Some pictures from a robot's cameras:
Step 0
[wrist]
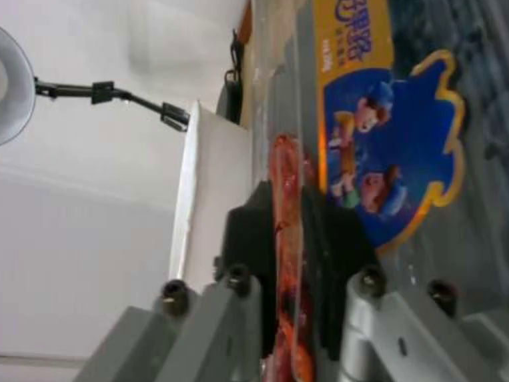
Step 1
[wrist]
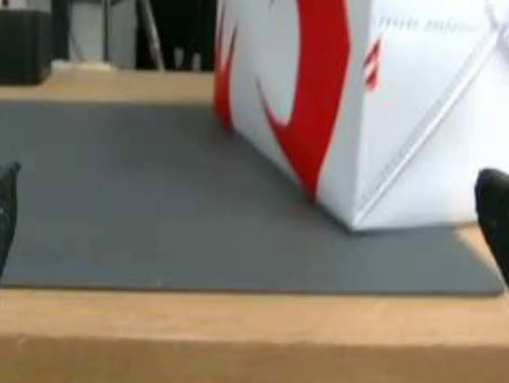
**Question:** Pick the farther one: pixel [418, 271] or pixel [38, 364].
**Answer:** pixel [418, 271]

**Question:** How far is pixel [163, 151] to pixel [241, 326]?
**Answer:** 24 cm

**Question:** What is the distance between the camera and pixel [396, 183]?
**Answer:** 33 cm

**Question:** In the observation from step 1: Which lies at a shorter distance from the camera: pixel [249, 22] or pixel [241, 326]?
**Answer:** pixel [241, 326]

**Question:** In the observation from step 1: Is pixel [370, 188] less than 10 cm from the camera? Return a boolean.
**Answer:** false

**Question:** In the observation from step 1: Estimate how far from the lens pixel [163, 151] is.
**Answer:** 46 cm

